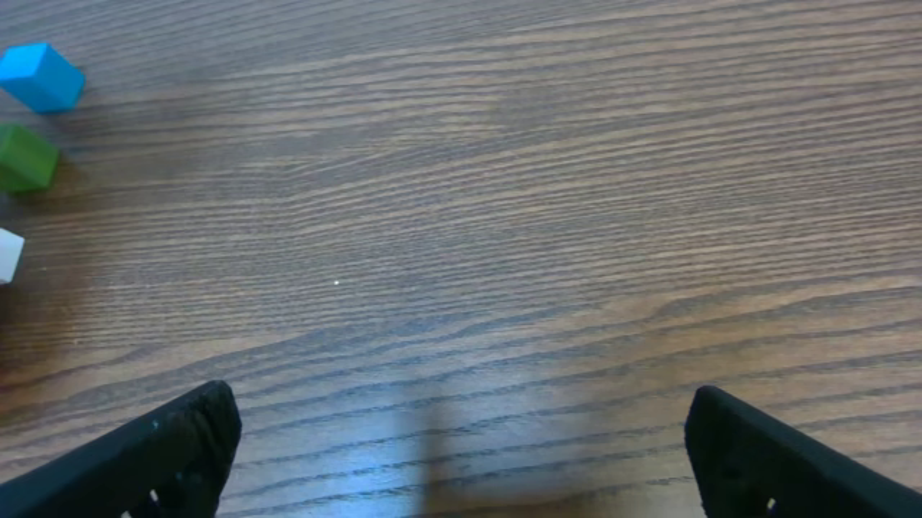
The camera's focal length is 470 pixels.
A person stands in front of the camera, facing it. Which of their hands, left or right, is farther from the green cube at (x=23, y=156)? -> left
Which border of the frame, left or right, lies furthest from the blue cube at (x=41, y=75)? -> right
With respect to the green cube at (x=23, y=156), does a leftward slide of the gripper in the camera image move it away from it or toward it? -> toward it
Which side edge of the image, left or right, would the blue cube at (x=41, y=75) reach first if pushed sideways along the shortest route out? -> left
